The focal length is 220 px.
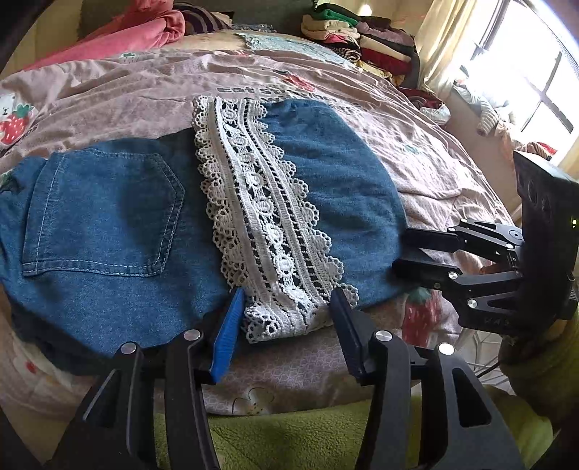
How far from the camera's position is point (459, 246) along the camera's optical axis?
15.6 cm

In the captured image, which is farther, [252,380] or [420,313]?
[420,313]

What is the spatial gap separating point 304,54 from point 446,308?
72.4cm

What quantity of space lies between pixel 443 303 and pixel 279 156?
0.195 m

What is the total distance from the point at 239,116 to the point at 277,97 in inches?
5.80

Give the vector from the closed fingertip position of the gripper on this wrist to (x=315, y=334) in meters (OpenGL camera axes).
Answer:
(0.017, -0.024, 0.005)

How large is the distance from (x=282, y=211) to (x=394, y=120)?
1.177 ft

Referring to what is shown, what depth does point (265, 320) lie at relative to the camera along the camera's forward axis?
0.329ft

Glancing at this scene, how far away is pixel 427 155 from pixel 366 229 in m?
0.256

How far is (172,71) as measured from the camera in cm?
26.9

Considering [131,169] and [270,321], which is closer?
[270,321]

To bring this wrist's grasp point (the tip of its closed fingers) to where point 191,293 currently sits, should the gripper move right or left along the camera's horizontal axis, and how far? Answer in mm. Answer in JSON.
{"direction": "left", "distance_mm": 51}

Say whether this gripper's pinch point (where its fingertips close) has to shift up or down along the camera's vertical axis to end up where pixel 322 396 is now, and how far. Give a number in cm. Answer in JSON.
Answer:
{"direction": "down", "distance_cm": 6.4}

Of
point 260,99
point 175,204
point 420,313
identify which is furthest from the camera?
point 260,99

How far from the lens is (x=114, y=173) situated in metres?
0.121

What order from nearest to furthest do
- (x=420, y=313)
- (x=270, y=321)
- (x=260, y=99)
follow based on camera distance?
(x=270, y=321) → (x=420, y=313) → (x=260, y=99)

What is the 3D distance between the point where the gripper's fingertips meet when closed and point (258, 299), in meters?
0.024

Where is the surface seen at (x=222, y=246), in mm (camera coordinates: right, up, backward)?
(-37, -5, -122)

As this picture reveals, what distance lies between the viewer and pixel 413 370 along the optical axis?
0.060 metres

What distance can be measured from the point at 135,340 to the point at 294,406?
97 millimetres

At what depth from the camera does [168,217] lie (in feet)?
0.403

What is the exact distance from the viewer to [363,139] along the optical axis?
10.07 inches

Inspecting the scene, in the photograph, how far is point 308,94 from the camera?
1.036ft

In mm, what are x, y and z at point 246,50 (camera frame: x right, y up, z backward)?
(-125, 573, -490)

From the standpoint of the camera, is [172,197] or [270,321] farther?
[172,197]

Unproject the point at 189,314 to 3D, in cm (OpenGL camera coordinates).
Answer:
(-5.1, -4.0, -10.2)

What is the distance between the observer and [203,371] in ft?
0.200
